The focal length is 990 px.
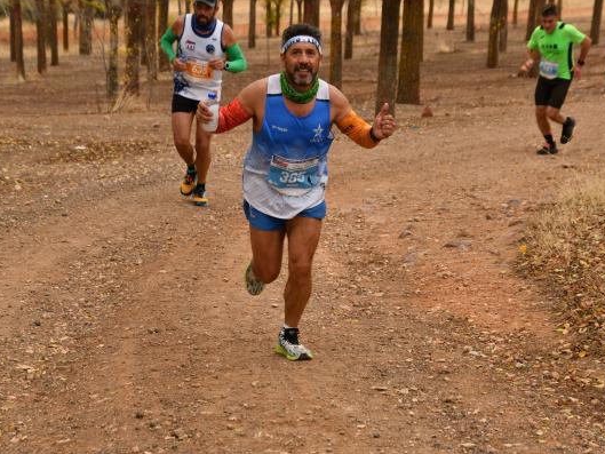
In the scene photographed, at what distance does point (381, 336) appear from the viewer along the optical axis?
22.5 ft

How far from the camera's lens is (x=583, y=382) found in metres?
5.99

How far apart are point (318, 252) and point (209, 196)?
255cm

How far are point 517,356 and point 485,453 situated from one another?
1.70 meters

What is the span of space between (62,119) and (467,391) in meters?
14.4

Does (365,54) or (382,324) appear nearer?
(382,324)

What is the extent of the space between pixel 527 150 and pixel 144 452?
10.2 m

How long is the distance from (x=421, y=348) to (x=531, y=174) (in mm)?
5891

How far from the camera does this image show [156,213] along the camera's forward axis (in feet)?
34.2

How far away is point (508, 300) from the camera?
7665 millimetres

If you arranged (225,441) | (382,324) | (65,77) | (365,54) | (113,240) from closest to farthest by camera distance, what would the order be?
(225,441) < (382,324) < (113,240) < (65,77) < (365,54)

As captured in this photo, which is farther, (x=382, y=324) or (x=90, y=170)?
(x=90, y=170)

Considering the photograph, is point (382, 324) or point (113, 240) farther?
point (113, 240)

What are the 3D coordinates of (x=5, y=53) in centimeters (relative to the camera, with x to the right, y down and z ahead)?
(-1556, -910, 5177)

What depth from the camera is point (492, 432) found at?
17.1 feet

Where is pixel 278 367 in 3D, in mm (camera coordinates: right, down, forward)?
(-146, 857, 6028)

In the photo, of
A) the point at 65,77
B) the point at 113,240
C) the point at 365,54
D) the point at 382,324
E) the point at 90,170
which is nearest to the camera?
the point at 382,324

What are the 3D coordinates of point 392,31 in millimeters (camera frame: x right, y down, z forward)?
(1508, -3263, 16515)

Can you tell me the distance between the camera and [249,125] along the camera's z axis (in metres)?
18.1

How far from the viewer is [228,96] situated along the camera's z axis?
25106mm

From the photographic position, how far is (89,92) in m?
28.6

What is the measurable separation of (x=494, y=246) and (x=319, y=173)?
343 cm

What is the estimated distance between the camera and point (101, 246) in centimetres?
911
